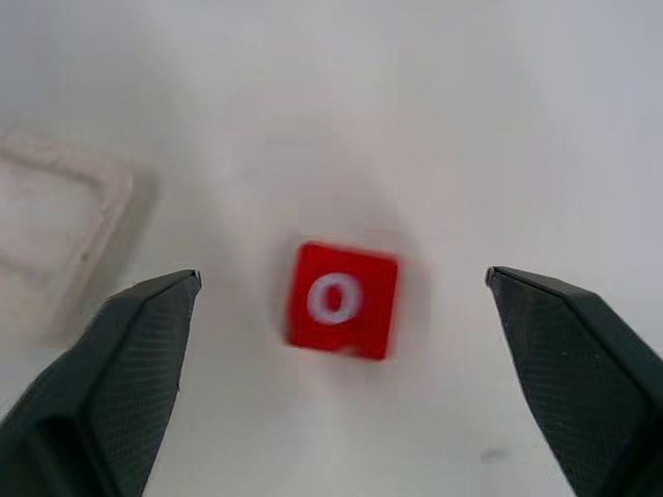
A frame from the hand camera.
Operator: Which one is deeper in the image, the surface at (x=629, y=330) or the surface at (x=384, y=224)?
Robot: The surface at (x=384, y=224).
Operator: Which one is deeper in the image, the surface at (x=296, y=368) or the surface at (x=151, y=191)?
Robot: The surface at (x=151, y=191).
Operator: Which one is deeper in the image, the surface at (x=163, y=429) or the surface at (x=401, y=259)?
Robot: The surface at (x=401, y=259).
